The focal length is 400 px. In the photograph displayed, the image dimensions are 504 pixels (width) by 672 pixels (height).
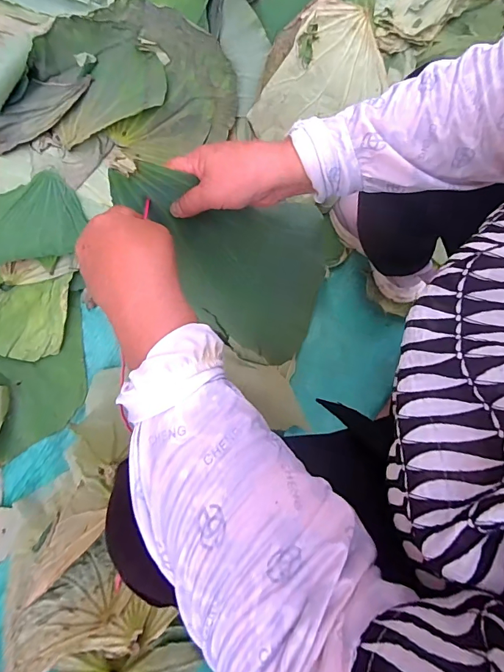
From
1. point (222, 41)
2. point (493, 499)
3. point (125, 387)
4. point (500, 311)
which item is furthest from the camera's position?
point (222, 41)

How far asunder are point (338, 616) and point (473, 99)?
315 mm

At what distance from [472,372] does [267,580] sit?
131mm

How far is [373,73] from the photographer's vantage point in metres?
0.68

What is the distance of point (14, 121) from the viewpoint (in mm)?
718

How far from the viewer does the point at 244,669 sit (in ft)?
0.66

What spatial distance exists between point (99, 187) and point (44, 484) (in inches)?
20.38

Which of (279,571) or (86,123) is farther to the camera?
(86,123)

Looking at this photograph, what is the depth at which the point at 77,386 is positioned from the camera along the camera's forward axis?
0.75 meters

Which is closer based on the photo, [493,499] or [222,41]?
[493,499]

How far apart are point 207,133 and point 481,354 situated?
2.138 feet

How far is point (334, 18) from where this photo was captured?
623 millimetres

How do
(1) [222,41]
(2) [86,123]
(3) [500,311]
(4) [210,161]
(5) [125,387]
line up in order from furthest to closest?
(2) [86,123]
(1) [222,41]
(4) [210,161]
(5) [125,387]
(3) [500,311]

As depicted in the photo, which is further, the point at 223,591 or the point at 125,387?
the point at 125,387

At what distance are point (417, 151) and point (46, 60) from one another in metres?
0.77

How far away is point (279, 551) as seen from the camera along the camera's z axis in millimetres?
210

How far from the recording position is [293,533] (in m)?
0.22

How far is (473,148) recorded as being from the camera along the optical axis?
27.9 cm

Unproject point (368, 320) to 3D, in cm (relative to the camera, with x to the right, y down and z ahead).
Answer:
(21.1, -3.6, 73.5)

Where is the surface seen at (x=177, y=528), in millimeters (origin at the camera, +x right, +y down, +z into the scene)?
(-38, 93, 222)

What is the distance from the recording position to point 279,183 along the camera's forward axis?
0.30 metres

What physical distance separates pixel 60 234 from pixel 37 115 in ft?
0.88

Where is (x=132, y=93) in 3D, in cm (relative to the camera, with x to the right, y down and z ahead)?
(-20.9, -42.4, 62.9)
